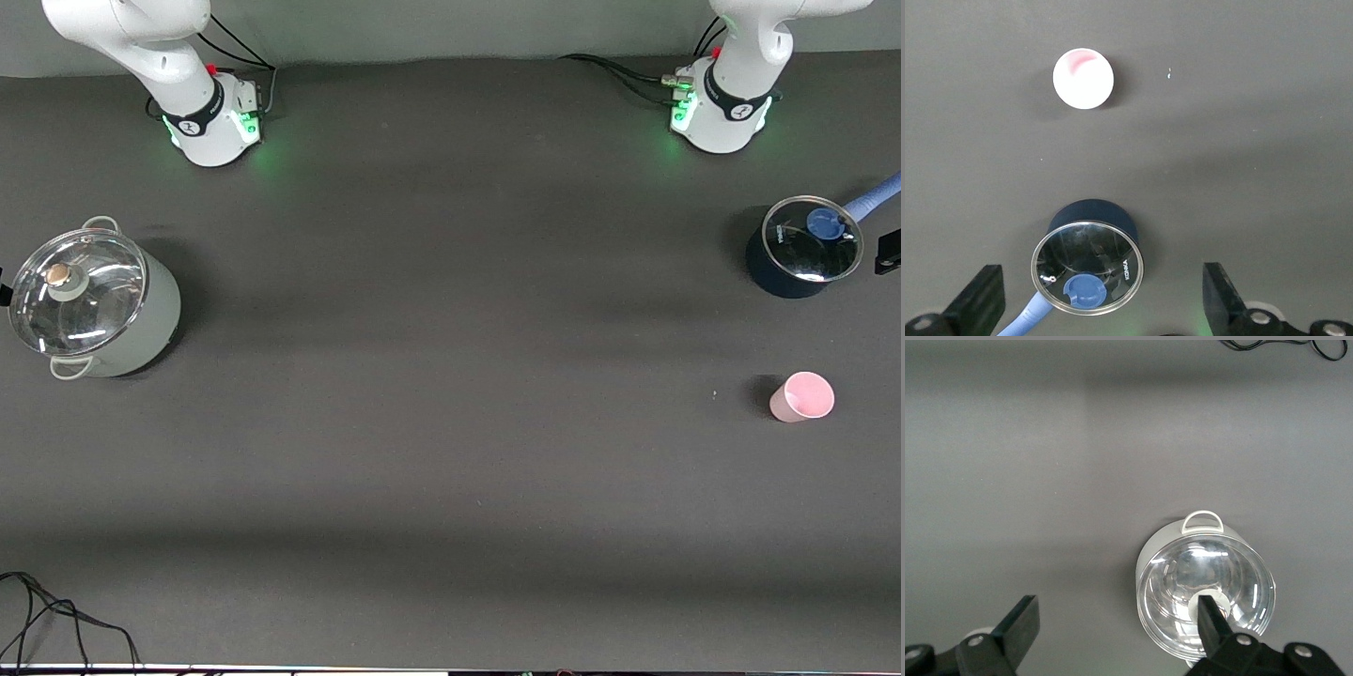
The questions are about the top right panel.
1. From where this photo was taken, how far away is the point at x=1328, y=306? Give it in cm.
67.3 cm
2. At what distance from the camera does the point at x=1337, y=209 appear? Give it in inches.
23.5 in
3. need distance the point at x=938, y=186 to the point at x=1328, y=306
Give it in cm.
74.7 cm
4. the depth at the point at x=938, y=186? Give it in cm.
55.9 cm
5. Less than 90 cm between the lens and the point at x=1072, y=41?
Yes
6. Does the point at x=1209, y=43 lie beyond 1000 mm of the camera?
No
